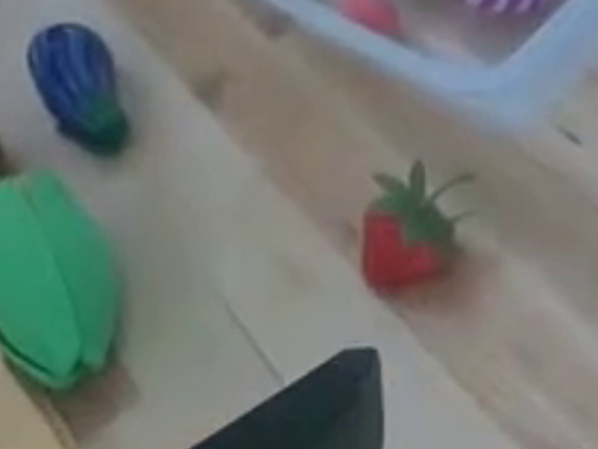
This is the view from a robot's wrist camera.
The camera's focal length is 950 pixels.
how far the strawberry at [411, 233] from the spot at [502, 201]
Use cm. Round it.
Somewhere around 4 cm.
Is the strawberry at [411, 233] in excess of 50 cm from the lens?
no
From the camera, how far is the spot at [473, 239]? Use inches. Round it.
It's about 14 in away.
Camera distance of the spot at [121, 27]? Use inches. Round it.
About 20 in.
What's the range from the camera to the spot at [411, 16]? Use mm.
I'd estimate 423 mm.
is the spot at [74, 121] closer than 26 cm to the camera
no
